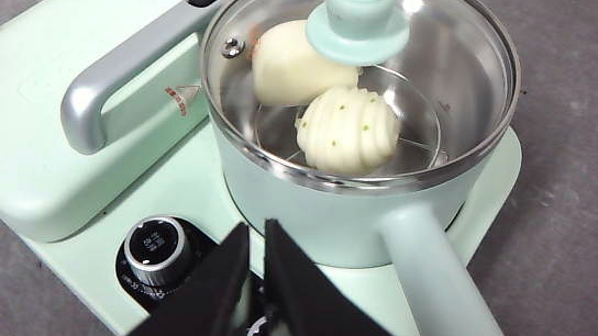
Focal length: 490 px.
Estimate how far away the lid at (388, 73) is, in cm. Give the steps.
Physical size: about 15.5 cm
Opposite edges: (202, 73), (518, 73)
Size in the image = 518 - 202 = 316 px
Distance from the camera = focal length * physical size / size in the image = 490 * 15.5 / 316 = 24.0 cm
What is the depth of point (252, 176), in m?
0.240
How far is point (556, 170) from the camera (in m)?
0.366
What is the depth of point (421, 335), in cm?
19.9
